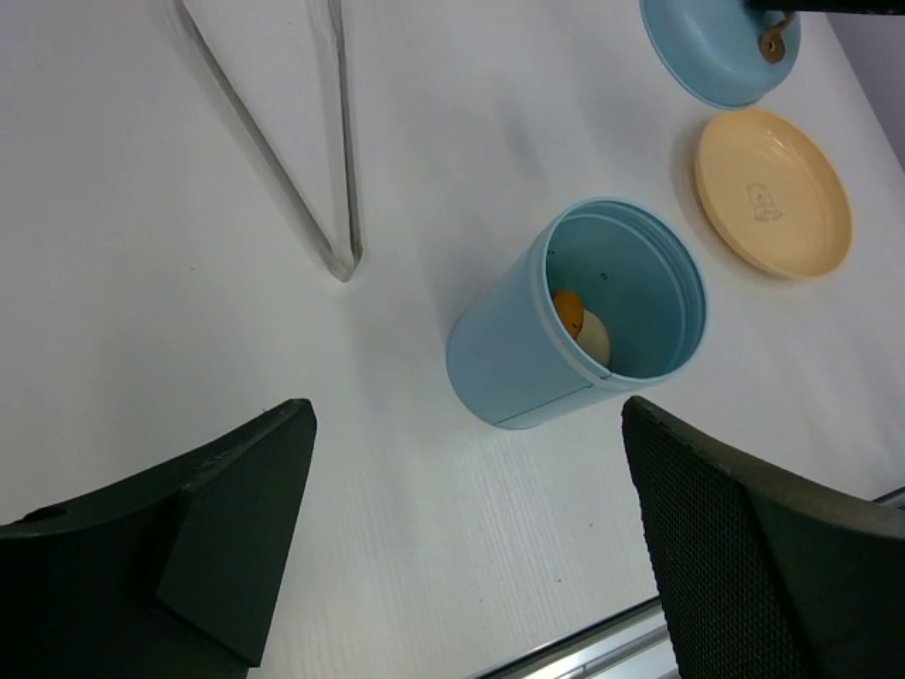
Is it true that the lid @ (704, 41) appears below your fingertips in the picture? no
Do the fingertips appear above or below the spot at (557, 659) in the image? above
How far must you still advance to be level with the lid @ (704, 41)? 0.227 m
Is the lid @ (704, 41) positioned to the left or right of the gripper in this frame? right
